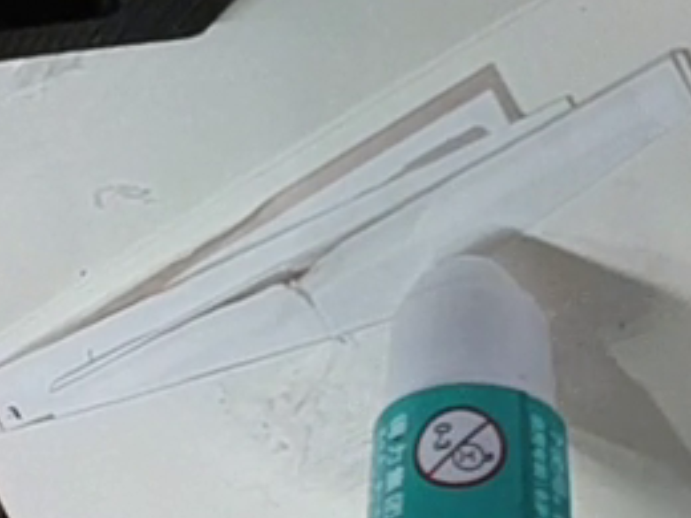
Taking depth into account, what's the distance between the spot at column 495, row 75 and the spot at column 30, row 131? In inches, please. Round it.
approx 3in
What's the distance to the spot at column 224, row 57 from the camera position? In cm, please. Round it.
About 12cm from the camera.
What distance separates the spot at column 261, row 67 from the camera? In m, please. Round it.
Maybe 0.12m.
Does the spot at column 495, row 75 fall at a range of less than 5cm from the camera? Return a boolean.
false
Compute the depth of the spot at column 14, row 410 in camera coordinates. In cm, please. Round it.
The camera is 18cm from the spot at column 14, row 410.
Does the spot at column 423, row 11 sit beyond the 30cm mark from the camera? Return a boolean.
false
